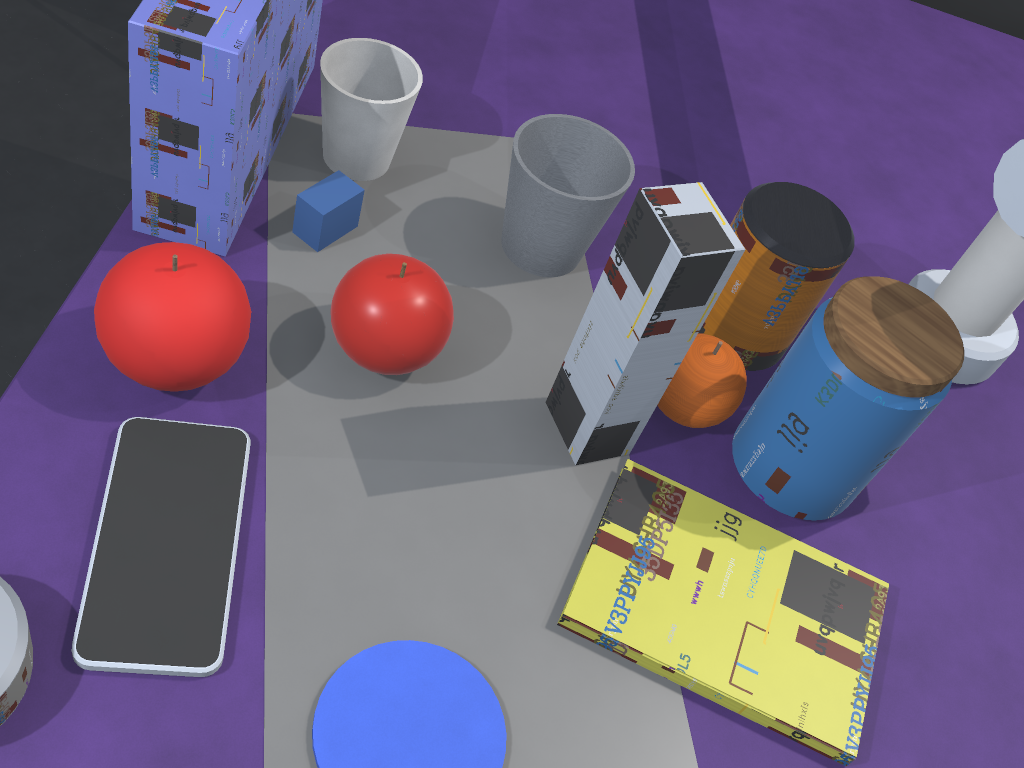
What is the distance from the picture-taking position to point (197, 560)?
0.577 m

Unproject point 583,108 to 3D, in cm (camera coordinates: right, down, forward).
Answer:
(5.7, -21.9, 90.1)

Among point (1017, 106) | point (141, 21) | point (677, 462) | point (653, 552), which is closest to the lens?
point (141, 21)

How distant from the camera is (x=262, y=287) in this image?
709 mm

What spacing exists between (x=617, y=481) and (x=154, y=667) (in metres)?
0.283

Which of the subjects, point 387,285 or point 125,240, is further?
point 125,240

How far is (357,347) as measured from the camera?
651 mm

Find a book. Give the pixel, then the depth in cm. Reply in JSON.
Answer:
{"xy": [731, 611], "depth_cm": 63.1}

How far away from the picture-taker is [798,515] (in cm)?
68.9

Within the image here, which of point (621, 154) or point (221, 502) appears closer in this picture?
point (221, 502)

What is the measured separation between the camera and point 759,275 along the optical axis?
69.9 cm

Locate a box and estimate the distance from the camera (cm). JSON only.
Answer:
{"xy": [211, 108], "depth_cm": 62.8}

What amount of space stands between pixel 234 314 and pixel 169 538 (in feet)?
0.406

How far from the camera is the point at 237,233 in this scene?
0.731 metres

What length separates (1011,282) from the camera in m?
0.749

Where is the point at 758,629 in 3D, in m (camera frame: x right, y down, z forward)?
(0.137, 0.136, 0.628)

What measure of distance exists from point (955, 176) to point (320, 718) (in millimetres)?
718

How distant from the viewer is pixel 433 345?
65.8 cm

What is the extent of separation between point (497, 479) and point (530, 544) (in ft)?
0.148
